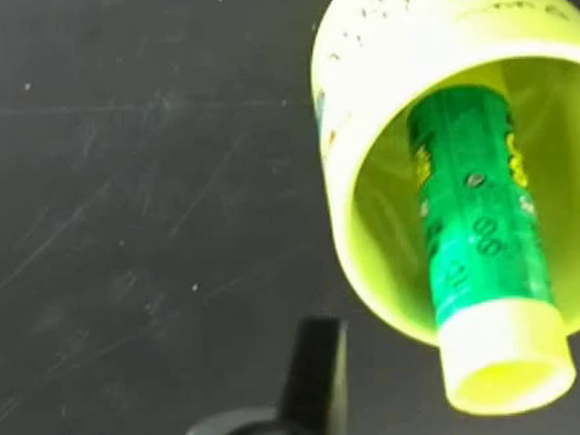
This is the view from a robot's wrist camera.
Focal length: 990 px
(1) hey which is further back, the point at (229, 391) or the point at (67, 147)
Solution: point at (229, 391)
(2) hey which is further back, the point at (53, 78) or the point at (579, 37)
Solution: point at (53, 78)
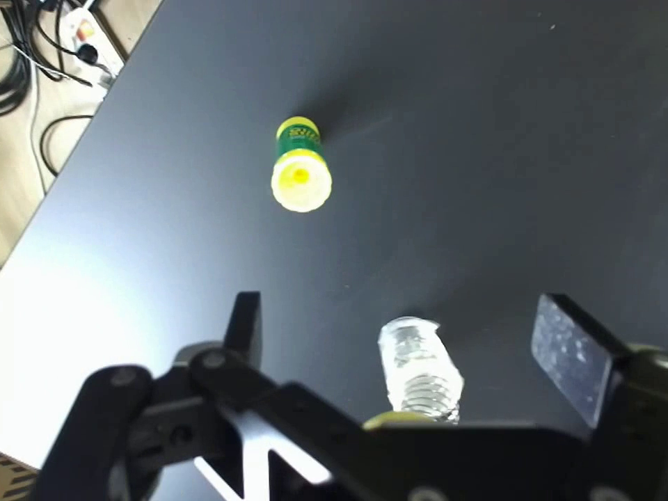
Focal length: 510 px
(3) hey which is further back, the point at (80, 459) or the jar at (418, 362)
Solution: jar at (418, 362)
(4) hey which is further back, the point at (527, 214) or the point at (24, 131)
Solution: point at (24, 131)
